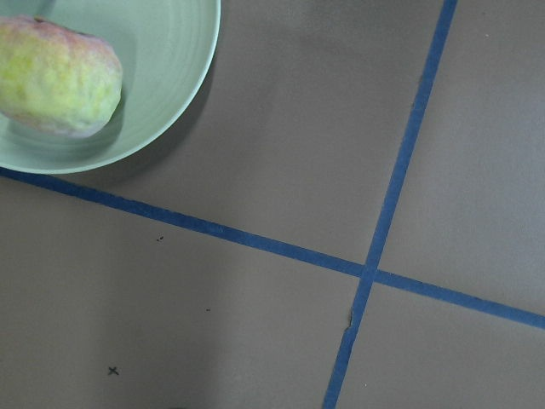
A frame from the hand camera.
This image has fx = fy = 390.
point (x=173, y=102) range from camera = 271 millimeters
point (x=352, y=264) range from camera = 302 millimeters
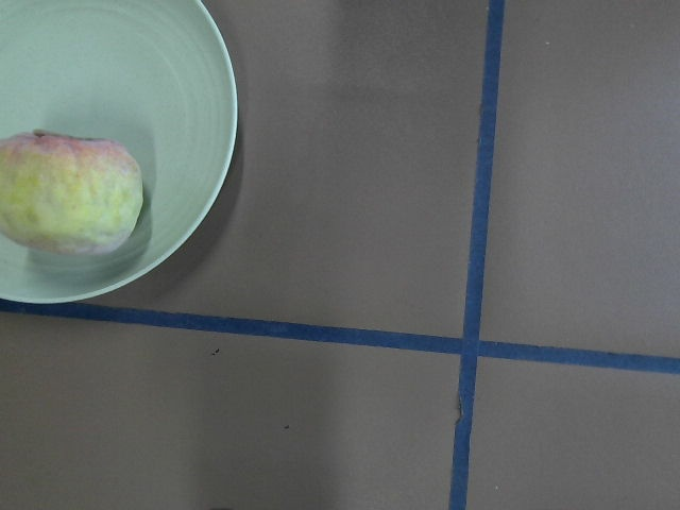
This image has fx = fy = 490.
point (x=454, y=77) range from camera = 317 millimeters
point (x=125, y=306) range from camera = 317 millimeters
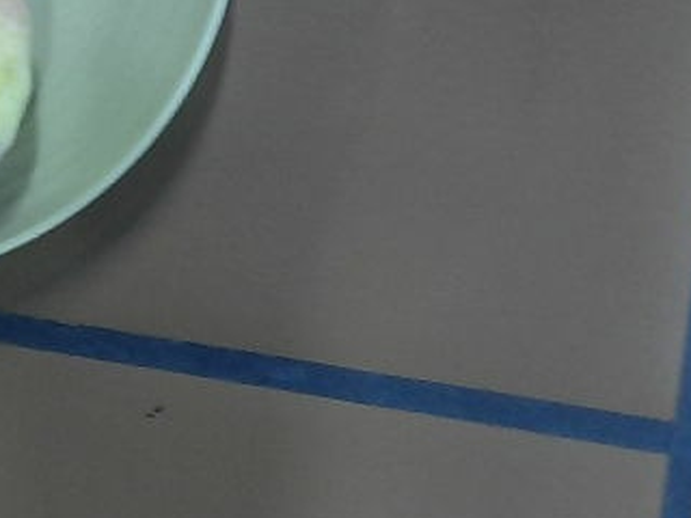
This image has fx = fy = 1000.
point (x=631, y=281) range from camera = 311 millimeters
point (x=115, y=491) range from camera = 304 millimeters
